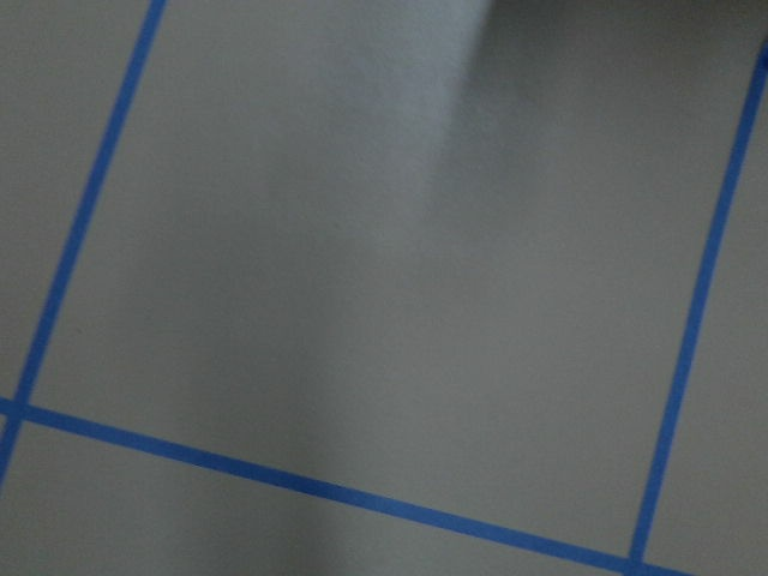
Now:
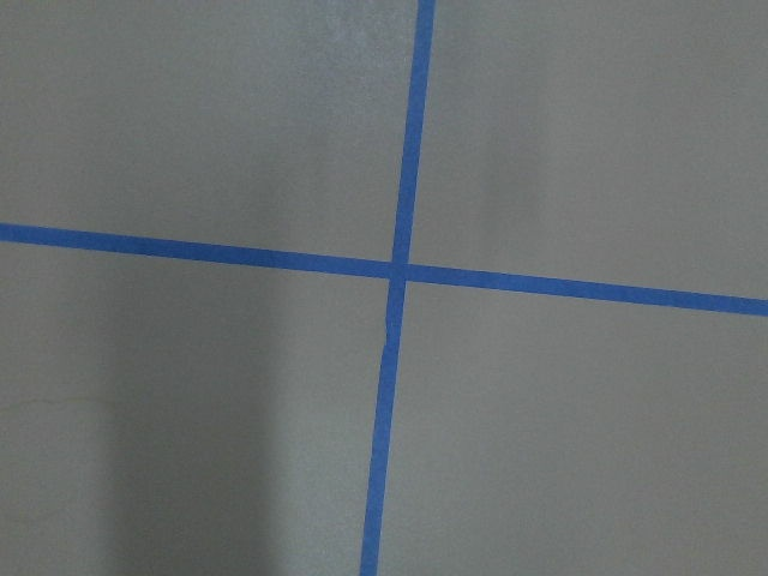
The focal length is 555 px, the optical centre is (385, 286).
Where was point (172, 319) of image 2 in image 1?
out of view
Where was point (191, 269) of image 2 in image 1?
[465, 547]
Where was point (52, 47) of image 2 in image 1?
[378, 331]
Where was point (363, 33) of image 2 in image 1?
[645, 357]
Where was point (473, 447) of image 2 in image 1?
out of view
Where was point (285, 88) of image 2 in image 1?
[571, 396]
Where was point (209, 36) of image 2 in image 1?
[513, 342]
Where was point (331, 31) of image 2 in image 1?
[618, 352]
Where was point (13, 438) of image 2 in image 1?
out of view
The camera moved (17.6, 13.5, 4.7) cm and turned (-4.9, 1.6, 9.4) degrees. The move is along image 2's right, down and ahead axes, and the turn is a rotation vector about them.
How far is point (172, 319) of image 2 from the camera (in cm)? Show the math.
Same point in image 1: out of view, so can't triangulate
Depth by eye ≈ 31.9 cm
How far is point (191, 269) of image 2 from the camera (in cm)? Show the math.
Same point in image 1: (465, 547)
Lens distortion: small
Corrected for the turn = (465, 547) rotated by (4.9, -1.6, -9.4) degrees = (483, 476)
Shift in x = 483 - 191 = 292 px
Pixels from centre = 483 - 385 = 98 px
Depth = (focal length · move right - pixels from centre · move ahead) / shift = (555 · 17.6 - 98 · 4.7) / 292 = (9768 - 460.6) / 292 = 9307.4 / 292 = 31.9 cm
